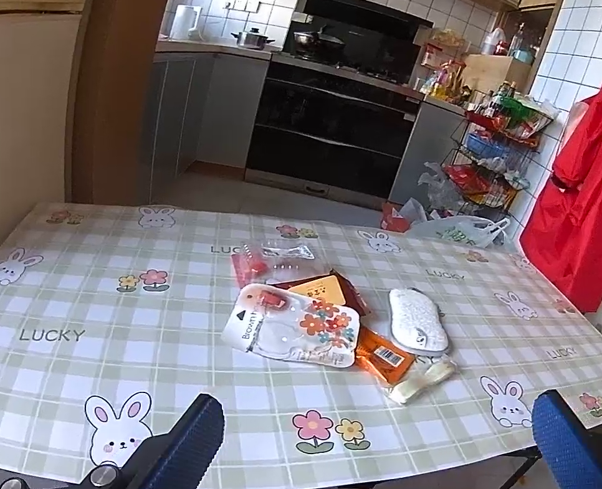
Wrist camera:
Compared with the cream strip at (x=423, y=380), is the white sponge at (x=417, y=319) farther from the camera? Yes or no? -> Yes.
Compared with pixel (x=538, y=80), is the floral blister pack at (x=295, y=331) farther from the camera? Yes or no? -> No.
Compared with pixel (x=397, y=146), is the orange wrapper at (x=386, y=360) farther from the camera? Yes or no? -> No.
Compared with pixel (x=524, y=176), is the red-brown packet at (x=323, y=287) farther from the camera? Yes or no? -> No.
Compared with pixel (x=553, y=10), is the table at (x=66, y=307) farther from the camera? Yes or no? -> No.
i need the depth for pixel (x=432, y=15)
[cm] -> The z-distance from the camera to pixel (x=432, y=15) is 229.1 centimetres.
